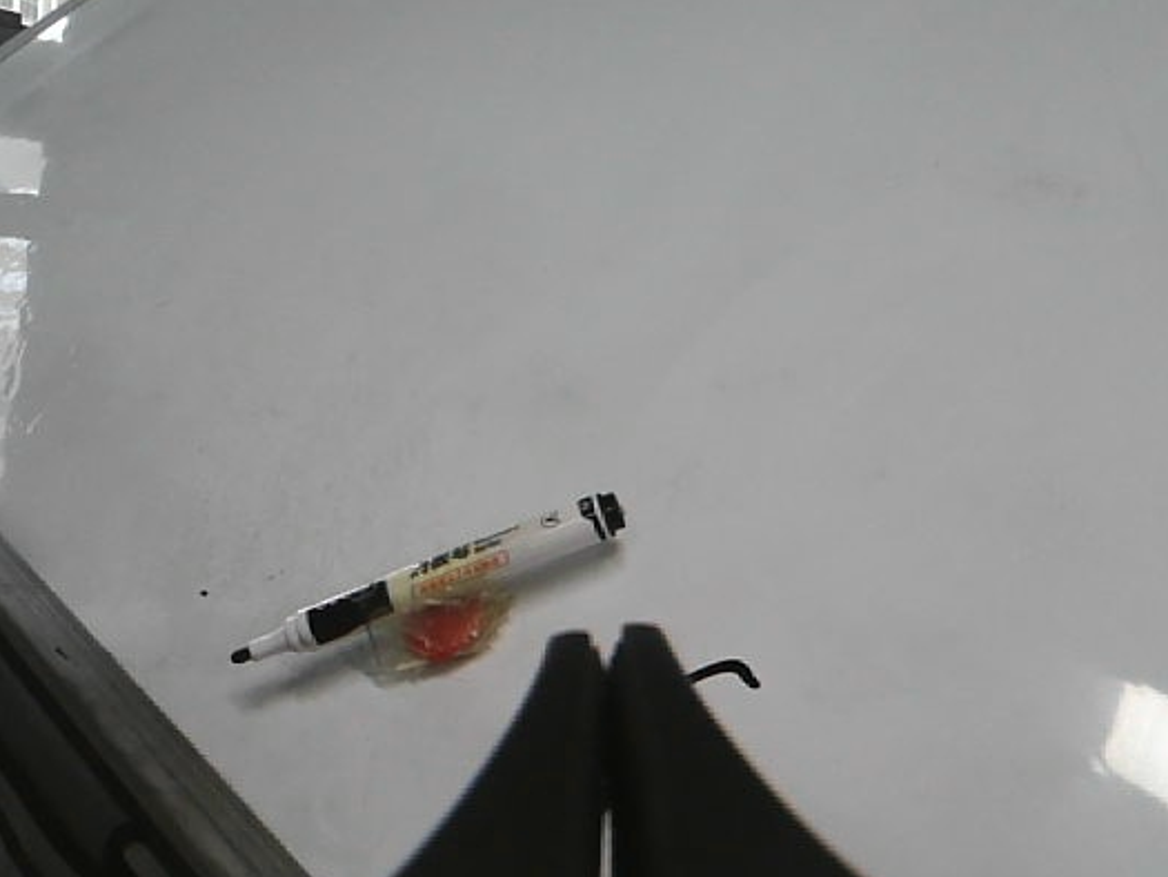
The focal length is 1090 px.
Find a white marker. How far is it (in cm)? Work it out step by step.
Pixel: (499, 559)
Edge pixels: (235, 661), (621, 511)
Apparent size = sqrt((621 - 235)^2 + (661 - 511)^2) = 414 px
Physical size: about 14.6 cm
Depth = focal length * physical size / apparent size = 1090 * 14.6 / 414 = 38.4 cm
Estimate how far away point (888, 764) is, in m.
0.30
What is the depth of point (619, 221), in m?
0.48
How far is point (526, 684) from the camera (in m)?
0.35
